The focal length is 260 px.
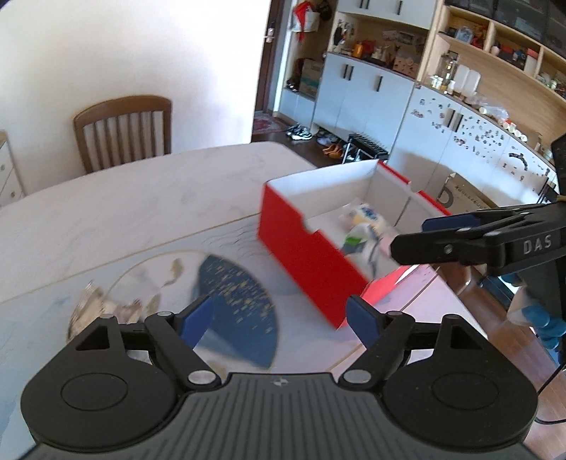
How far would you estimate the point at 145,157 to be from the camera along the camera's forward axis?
1.06m

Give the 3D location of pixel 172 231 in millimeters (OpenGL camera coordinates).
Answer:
(-177, 5, -407)

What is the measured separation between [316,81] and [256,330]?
2659 mm

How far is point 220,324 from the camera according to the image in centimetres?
30.6

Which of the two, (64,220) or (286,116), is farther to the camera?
(286,116)

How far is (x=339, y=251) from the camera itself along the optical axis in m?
0.28

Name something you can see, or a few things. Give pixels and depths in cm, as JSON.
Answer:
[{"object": "blue-patterned mat", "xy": [233, 293], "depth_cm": 34.3}, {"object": "red box", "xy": [301, 243], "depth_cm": 33.3}]

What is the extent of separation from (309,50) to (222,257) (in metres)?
2.90

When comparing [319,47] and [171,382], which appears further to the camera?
[319,47]

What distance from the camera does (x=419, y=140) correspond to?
1677 mm

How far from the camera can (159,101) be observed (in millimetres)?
893

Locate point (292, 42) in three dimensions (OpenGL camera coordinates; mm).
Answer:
(133, 2135, -2372)

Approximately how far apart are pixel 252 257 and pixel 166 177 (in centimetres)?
28.0

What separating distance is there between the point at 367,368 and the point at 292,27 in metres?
3.13

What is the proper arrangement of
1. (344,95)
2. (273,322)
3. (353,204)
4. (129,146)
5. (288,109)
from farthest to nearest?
(288,109) → (344,95) → (129,146) → (353,204) → (273,322)

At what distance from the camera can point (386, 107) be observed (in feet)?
5.93

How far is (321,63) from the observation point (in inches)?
86.45

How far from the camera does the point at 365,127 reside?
2.05 m
